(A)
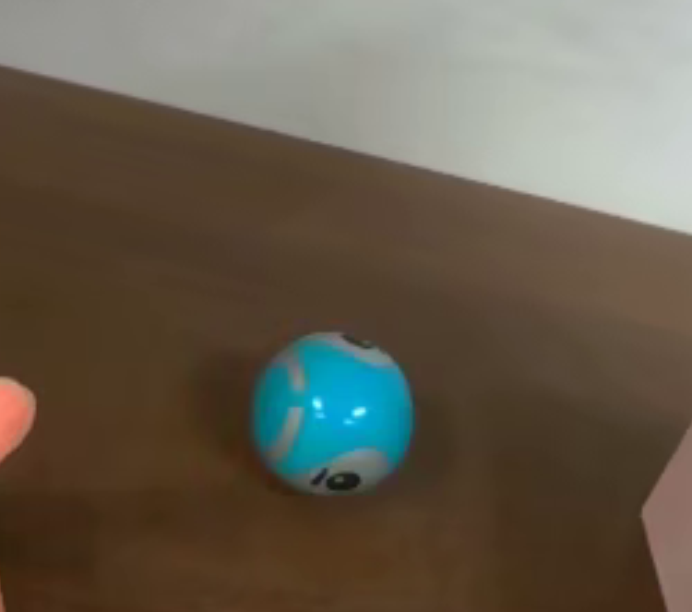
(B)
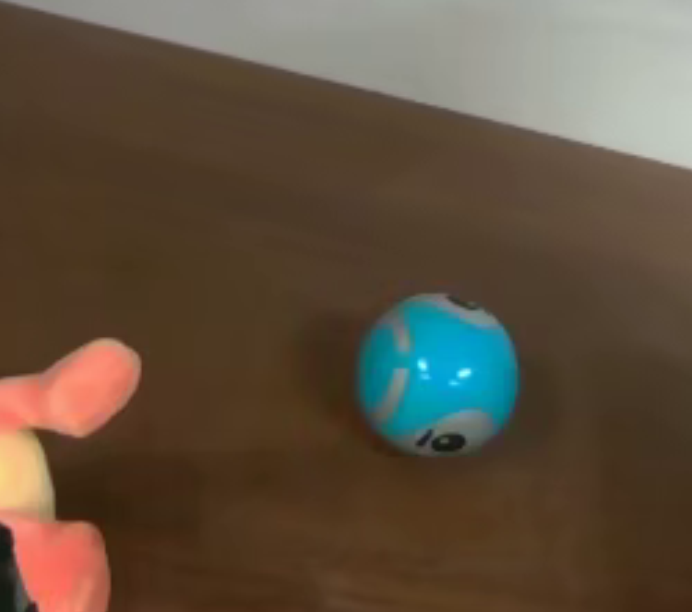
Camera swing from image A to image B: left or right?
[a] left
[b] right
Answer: [a] left
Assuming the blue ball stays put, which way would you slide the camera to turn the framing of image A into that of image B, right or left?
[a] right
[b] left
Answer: [b] left
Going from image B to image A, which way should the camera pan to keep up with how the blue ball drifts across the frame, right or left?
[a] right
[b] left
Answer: [b] left
